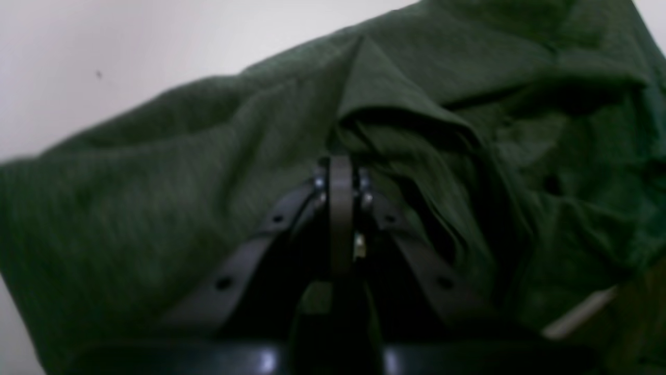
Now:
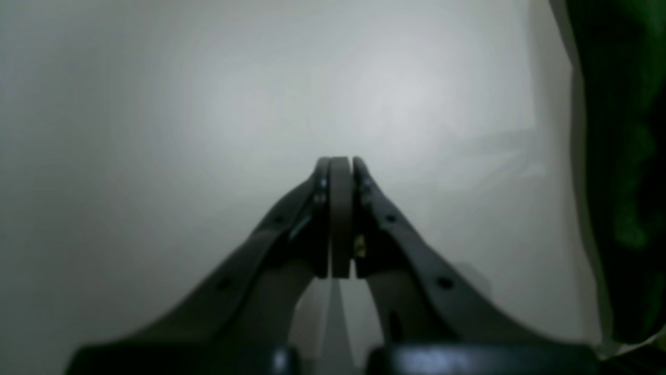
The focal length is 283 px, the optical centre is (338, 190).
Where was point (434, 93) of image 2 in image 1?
out of view
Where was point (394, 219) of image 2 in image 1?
on the gripper
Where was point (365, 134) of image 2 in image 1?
out of view
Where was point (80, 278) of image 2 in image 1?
out of view
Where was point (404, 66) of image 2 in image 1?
out of view
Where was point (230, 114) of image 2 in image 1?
out of view
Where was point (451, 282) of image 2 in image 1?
on the gripper
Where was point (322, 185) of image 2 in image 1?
on the gripper
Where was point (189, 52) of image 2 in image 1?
out of view
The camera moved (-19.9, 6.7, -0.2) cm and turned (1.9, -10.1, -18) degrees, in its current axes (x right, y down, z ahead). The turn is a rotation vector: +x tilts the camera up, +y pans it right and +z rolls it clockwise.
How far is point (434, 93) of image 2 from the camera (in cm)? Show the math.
Same point in image 1: out of view, so can't triangulate
Estimated depth ≈ 14.3 cm
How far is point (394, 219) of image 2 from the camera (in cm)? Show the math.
Same point in image 1: it moves with the camera, so can't triangulate
Estimated depth ≈ 8.5 cm
